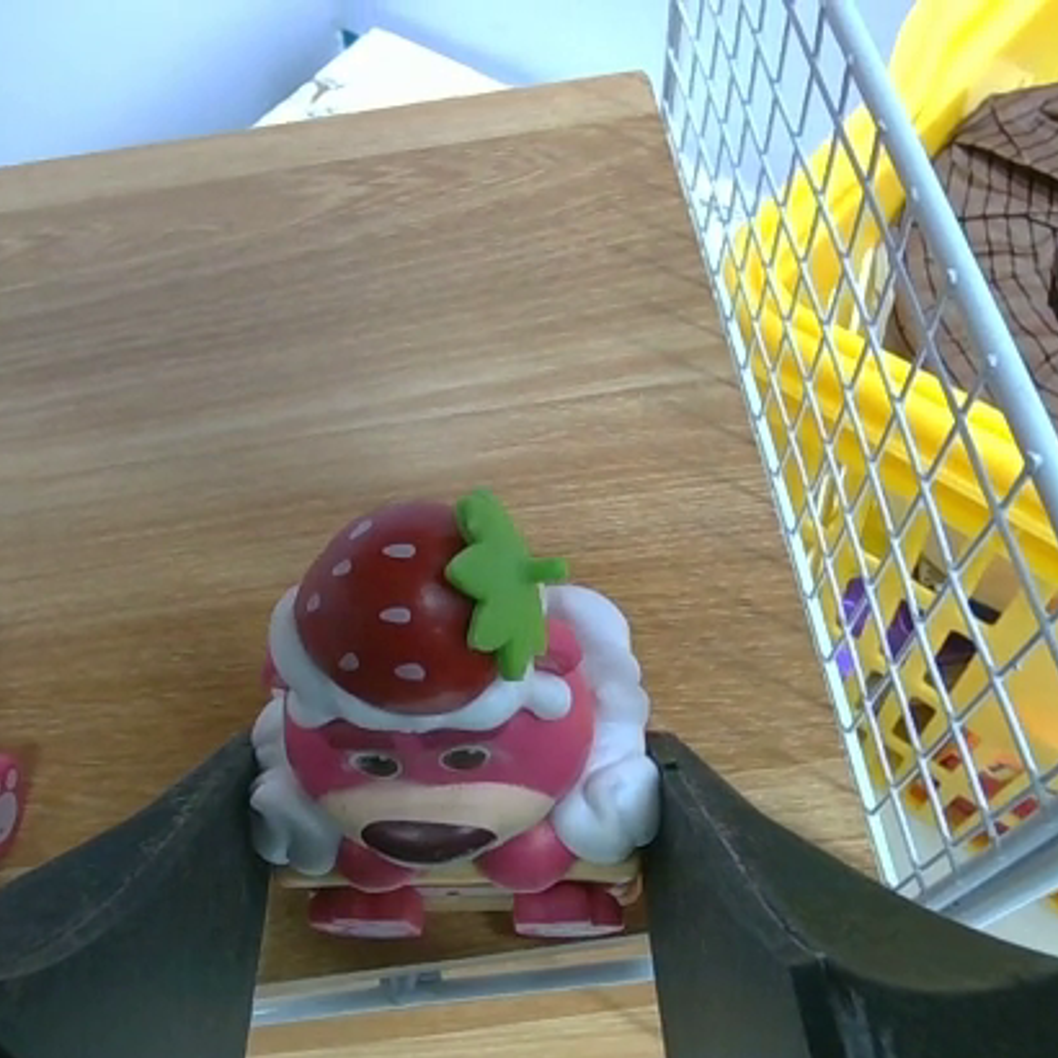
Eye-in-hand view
Would the strawberry at pixel column 421, row 605 go between two walls 4 cm apart?

yes

the pink-red toy at pixel column 450, row 734, width
Measure in cm.

4.7 cm

Compute the depth of the pink-red toy at pixel column 450, row 734 in camera coordinates. Measure in cm.

10.8 cm

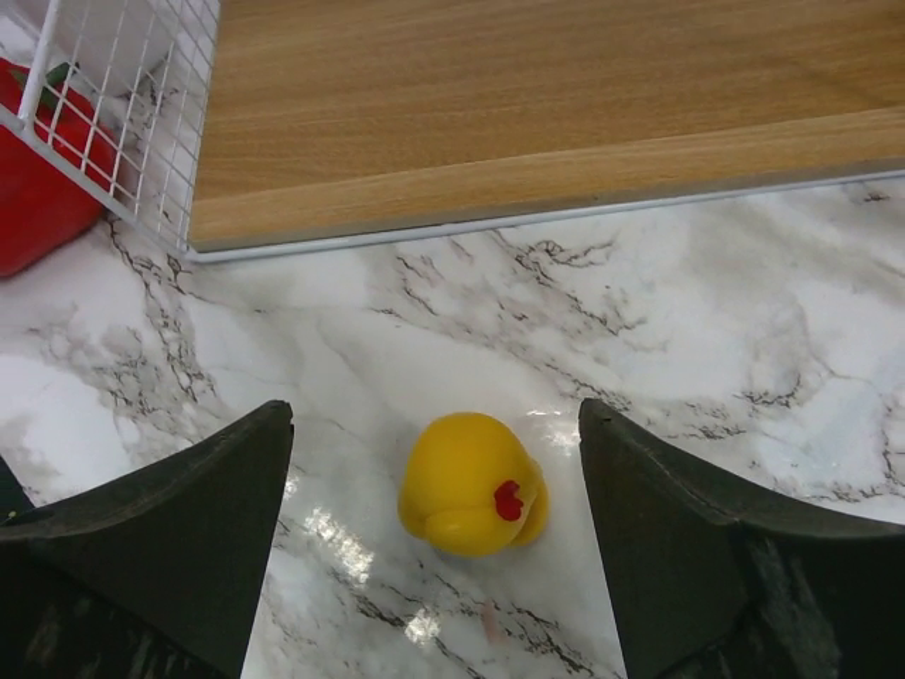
Would the yellow toy at pixel column 473, row 495 go between two walls 5 cm apart?

yes

Compute the depth of the yellow toy at pixel column 473, row 495 in camera coordinates. Measure in cm.

13.1 cm

